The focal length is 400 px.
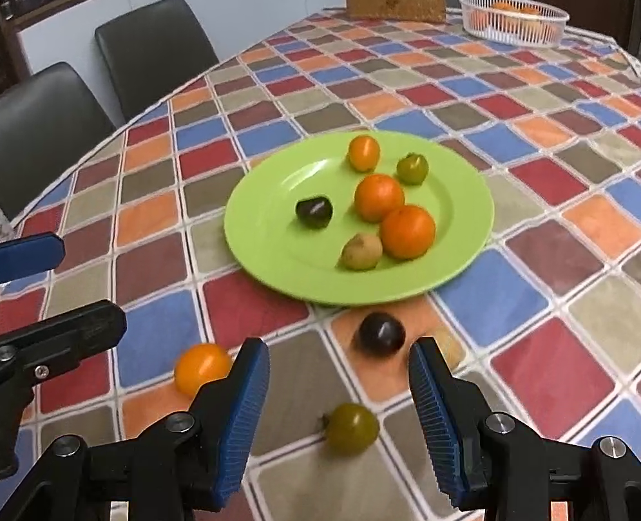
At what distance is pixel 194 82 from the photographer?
0.656m

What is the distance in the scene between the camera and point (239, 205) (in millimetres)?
334

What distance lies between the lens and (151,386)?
0.783 feet

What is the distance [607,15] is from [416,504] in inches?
101.52

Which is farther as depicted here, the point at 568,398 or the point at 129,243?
the point at 129,243

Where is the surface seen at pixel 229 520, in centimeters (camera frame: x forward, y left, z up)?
(17.6, 5.0, -13.9)

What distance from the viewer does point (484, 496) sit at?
2.48 inches

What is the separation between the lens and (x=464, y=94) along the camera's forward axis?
49.2cm

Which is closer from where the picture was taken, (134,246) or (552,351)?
(552,351)

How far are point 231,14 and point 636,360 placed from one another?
164.6cm

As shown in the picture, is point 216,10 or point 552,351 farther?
point 216,10

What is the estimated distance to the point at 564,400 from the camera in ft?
0.643

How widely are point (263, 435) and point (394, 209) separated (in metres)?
0.188

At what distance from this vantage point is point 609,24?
5.049ft

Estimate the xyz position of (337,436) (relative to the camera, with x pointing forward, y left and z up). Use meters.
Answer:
(0.187, -0.008, -0.089)

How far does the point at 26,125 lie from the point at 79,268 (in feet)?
2.055

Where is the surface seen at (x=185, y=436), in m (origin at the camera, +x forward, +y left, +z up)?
(0.074, 0.028, -0.037)

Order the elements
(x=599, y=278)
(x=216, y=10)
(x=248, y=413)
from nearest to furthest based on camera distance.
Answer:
(x=248, y=413) < (x=599, y=278) < (x=216, y=10)

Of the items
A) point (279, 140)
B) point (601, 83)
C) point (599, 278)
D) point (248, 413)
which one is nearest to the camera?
point (248, 413)

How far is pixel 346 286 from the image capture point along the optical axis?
0.260m

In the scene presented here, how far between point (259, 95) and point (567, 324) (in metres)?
0.508

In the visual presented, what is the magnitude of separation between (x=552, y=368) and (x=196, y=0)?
1488mm

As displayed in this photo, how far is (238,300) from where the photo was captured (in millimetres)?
284
